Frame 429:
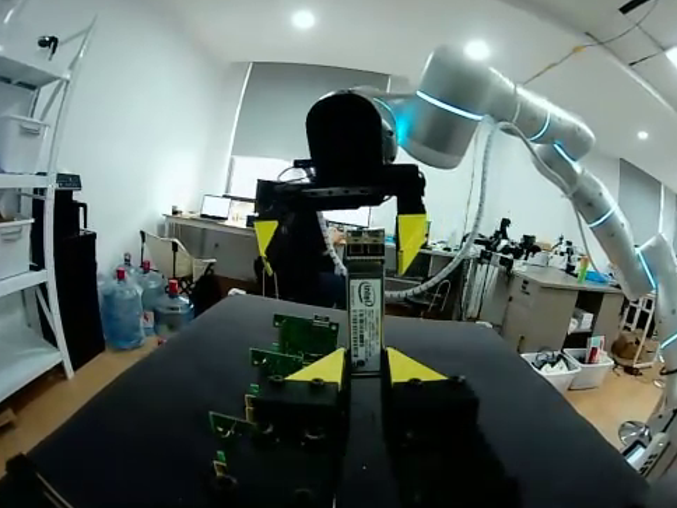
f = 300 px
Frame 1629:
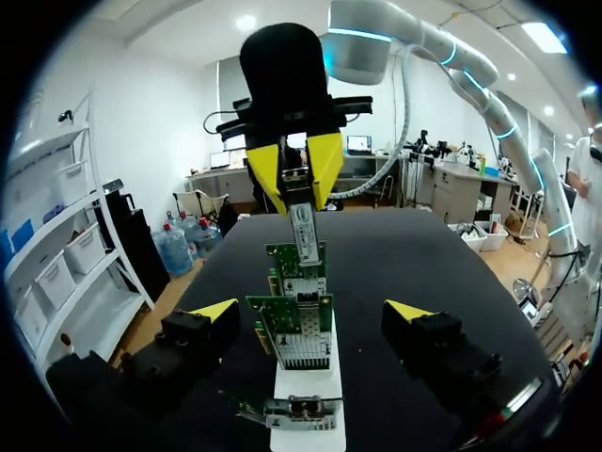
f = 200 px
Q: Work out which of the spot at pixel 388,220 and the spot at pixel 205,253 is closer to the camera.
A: the spot at pixel 388,220
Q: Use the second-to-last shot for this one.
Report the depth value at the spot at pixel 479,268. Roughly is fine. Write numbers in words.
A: eight feet
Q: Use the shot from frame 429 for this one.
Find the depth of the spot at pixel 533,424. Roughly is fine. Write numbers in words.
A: one foot
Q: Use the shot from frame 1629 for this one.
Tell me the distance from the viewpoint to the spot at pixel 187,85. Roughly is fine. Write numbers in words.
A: six feet
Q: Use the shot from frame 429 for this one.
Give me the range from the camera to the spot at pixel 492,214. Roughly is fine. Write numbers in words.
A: nine feet
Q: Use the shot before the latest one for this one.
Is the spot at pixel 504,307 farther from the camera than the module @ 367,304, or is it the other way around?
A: the spot at pixel 504,307
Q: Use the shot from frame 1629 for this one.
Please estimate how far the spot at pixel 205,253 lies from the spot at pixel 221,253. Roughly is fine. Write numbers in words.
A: four feet
